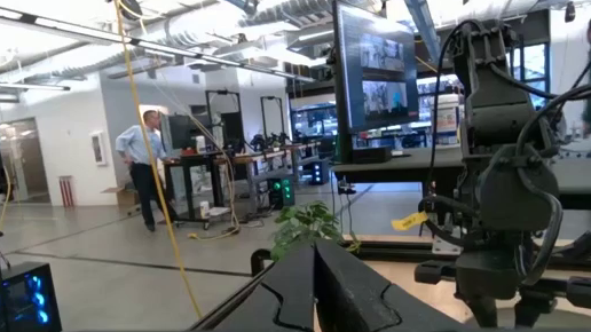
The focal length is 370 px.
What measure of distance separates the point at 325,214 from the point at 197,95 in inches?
206.75

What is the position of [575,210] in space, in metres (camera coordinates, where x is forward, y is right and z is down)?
(1.070, 0.783, 0.125)

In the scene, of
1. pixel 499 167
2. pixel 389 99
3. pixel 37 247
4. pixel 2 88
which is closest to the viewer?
pixel 499 167

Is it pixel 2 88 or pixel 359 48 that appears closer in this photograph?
pixel 359 48

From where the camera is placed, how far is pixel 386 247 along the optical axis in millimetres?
818

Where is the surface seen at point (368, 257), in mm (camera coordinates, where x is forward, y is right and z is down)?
(791, 154, 194)

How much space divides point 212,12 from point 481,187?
5.267 m

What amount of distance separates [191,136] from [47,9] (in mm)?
2227

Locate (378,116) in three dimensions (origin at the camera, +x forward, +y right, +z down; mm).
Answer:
(1468, 319, -192)

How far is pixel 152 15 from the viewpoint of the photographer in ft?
16.493

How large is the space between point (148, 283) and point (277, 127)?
320.1 cm

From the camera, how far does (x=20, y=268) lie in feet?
7.252

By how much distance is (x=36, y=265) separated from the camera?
7.468 ft

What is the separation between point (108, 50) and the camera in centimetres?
545.6

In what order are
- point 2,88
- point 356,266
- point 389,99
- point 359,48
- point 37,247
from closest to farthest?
point 356,266, point 359,48, point 389,99, point 37,247, point 2,88

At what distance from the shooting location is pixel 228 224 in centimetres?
460.9

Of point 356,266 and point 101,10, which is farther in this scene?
point 101,10

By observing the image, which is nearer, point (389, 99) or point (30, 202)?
point (389, 99)

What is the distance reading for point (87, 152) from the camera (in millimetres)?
5794

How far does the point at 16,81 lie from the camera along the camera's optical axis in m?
5.371

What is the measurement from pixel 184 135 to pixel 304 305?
5101 mm

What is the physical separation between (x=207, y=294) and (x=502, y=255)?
8.634 ft

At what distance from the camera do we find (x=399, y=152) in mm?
1533
